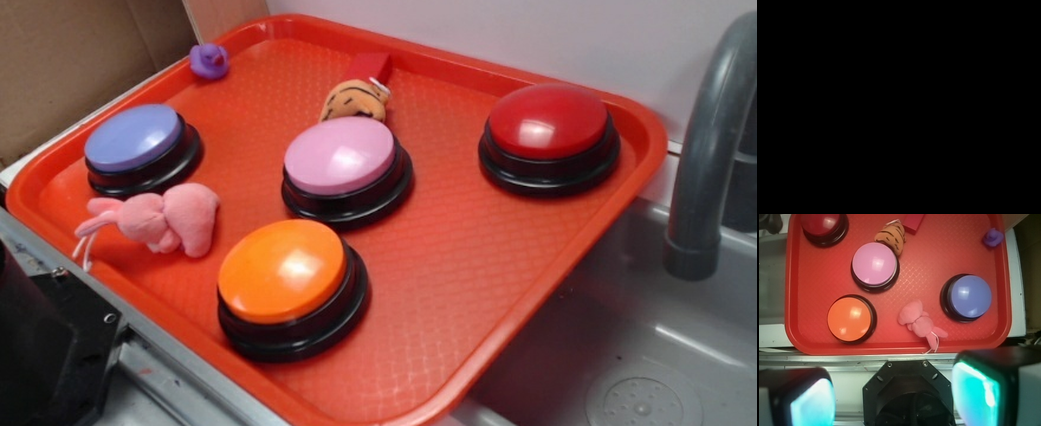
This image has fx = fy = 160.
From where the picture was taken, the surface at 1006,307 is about 28.7 centimeters away.
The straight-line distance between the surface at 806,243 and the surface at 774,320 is 15.9 centimeters.
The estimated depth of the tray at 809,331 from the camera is 28.3 centimeters.
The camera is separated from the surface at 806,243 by 28.7 centimeters.
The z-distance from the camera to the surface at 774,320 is 28.2 centimeters.
